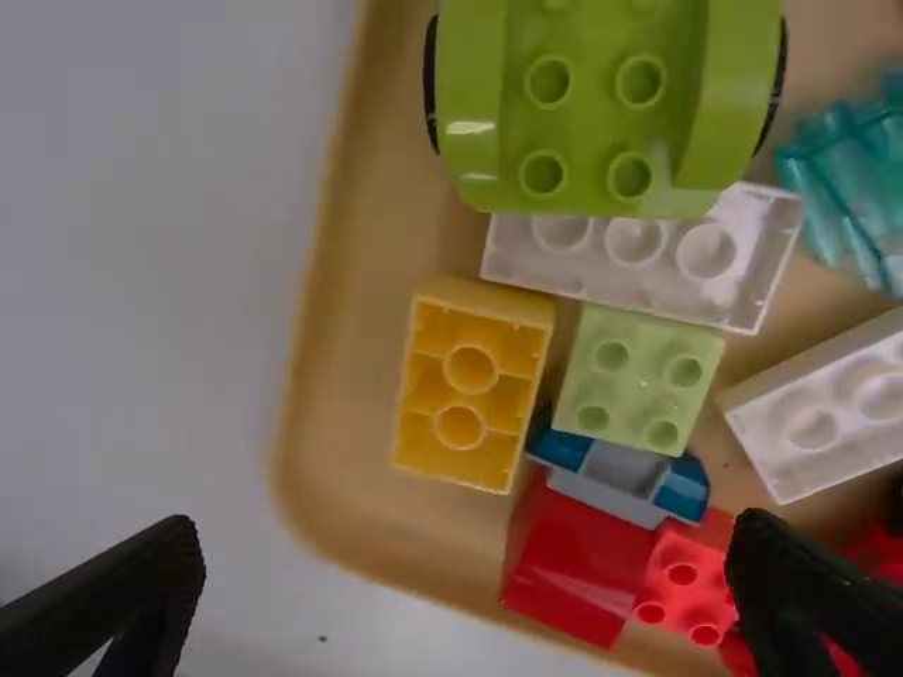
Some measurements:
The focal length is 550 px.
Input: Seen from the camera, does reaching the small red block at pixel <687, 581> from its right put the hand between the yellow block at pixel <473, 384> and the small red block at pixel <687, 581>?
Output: no
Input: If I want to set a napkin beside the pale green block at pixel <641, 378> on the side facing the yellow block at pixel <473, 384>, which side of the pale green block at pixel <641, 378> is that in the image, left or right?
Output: left
